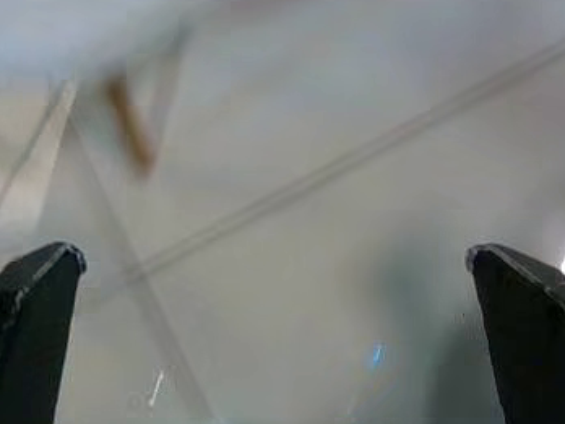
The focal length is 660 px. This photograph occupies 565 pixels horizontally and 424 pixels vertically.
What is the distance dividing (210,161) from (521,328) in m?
0.659

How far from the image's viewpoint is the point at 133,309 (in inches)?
29.32

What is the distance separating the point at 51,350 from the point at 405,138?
0.668 m

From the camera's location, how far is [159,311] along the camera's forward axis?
0.743m

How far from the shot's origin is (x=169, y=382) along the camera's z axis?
736mm

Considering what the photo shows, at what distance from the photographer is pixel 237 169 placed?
0.739 m

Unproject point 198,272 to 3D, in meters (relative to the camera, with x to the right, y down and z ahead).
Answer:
(-0.094, 0.067, 0.742)

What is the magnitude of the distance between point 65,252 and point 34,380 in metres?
0.021

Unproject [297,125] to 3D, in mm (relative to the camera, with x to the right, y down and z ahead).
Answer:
(17, -96, 737)

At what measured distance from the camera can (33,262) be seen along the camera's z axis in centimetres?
9.5

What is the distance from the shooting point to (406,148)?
0.733m

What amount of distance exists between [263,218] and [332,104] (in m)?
0.147

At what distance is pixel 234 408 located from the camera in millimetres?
730

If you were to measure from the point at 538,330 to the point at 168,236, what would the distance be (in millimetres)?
676

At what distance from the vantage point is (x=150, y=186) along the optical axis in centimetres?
75.4

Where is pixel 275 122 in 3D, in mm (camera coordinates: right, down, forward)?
(-8, -100, 740)

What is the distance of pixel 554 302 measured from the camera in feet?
0.290
